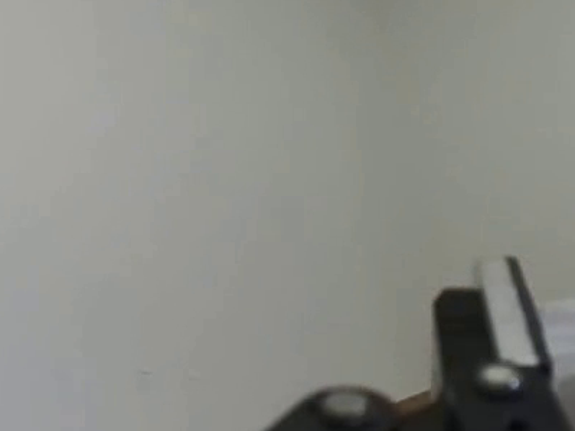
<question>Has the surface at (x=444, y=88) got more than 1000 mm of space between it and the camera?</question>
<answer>Yes</answer>
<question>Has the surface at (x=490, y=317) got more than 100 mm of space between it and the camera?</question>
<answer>Yes</answer>
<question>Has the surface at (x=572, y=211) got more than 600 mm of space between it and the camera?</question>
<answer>Yes</answer>
